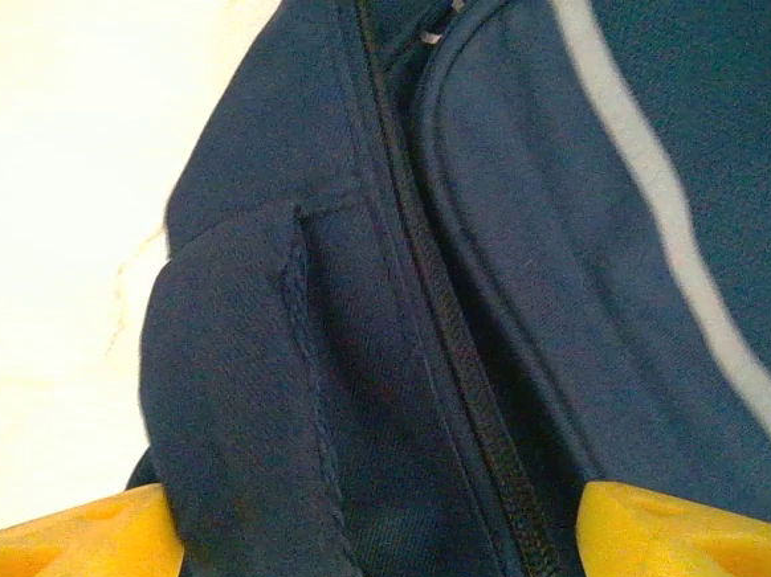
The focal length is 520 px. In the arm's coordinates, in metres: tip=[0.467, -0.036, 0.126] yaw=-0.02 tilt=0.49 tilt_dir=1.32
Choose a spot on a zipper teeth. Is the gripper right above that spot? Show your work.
Zipper teeth: pixel (533, 548)
Spot straight below the gripper: (378, 500)
Error right in the image: about 0.027 m
Error up in the image: about -0.006 m
Image right, in the arm's axes = (cos(yaw), sin(yaw)) = (cos(-0.02), sin(-0.02)) = (1.000, -0.020)
Image up, in the arm's axes = (-sin(yaw), cos(yaw)) = (0.020, 1.000)
Move = error right * image right + error up * image up = 0.027 * (1.000, -0.020) + (-0.006) * (0.020, 1.000) = (0.027, -0.007) m
Target = tip + move = (0.467, -0.036) + (0.027, -0.007) = (0.494, -0.043) m
Length of the move = sqrt(0.027^2 + (-0.007)^2) = 0.028 m
Lined up (within 0.02 m)? 0.028 >= 0.02, so no
